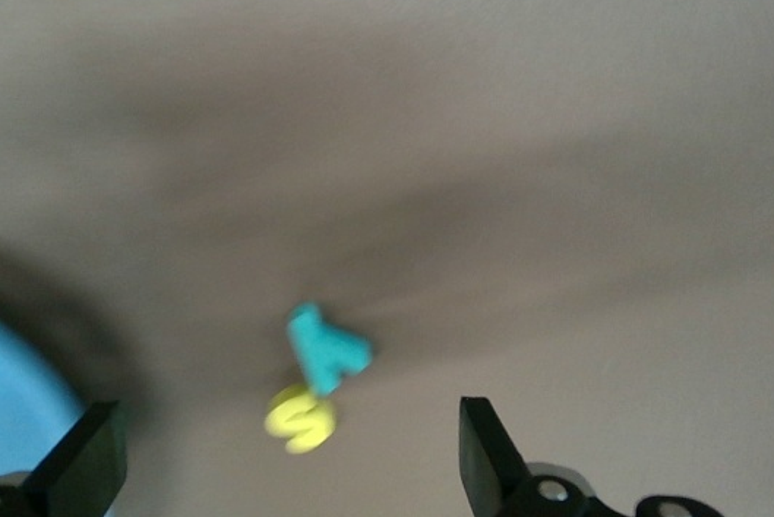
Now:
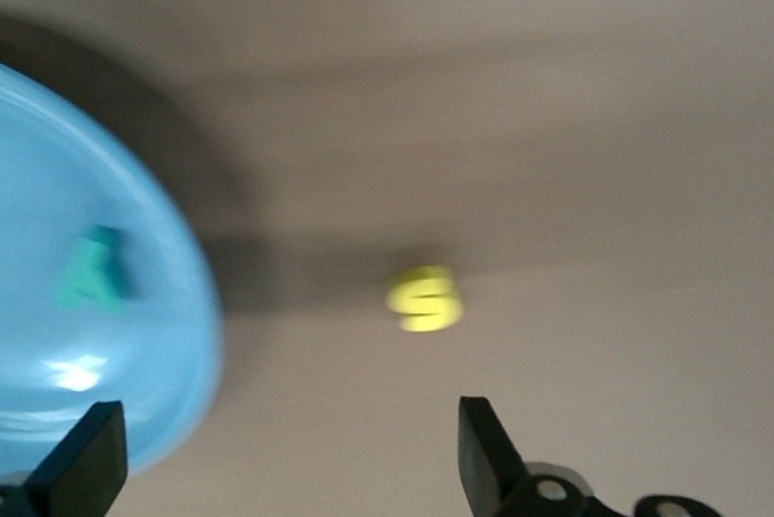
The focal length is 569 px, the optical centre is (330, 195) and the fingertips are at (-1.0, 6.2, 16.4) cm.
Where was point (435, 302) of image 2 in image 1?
[308, 418]
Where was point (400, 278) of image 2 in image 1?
[278, 400]
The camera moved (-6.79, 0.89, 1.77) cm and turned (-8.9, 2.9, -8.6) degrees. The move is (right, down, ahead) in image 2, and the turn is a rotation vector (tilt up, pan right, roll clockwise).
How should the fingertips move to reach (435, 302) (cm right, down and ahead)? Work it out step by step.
In image 1: (308, 418)
Lens distortion: small
Without the rotation = (308, 418) rotated by (8.9, -2.9, 8.6) degrees = (255, 315)
Shift in x = 255 - 435 = -180 px
Pixels from centre = 255 - 330 = -75 px
Depth = (focal length * move right - pixels from centre * move ahead) / shift = (569 * (-6.79) - (-75) * 1.77) / (-180) = (-3863.51 - (-132.75)) / (-180) = -3730.76 / (-180) = 20.7 cm
Right of the camera = (x - centre x) * depth / focal length = (435 - 330) * 20.7 / 569 = 3.8 cm
Down from the camera = (y - centre y) * depth / focal length = (302 - 195) * 20.7 / 569 = 3.9 cm
From the fingertips = (right, down, depth) - fingertips = (3.8, 3.9, 20.7) - (-1.0, 6.2, 16.4) = (4.8, -2.3, 4.3) cm
Between the fingers? no
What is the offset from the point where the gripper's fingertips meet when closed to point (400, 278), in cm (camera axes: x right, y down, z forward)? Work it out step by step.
In image 1: (278, 400)
Lens distortion: small
Without the rotation = (278, 400) rotated by (8.9, -2.9, 8.6) degrees = (229, 294)
Shift in x = 229 - 400 = -171 px
Pixels from centre = 229 - 330 = -101 px
Depth = (focal length * move right - pixels from centre * move ahead) / shift = (569 * (-6.79) - (-101) * 1.77) / (-171) = (-3863.51 - (-178.77)) / (-171) = -3684.74 / (-171) = 21.5 cm
Right of the camera = (x - centre x) * depth / focal length = (400 - 330) * 21.5 / 569 = 2.6 cm
Down from the camera = (y - centre y) * depth / focal length = (278 - 195) * 21.5 / 569 = 3.1 cm
From the fingertips = (right, down, depth) - fingertips = (2.6, 3.1, 21.5) - (-1.0, 6.2, 16.4) = (3.6, -3.1, 5.1) cm
Between the fingers? no
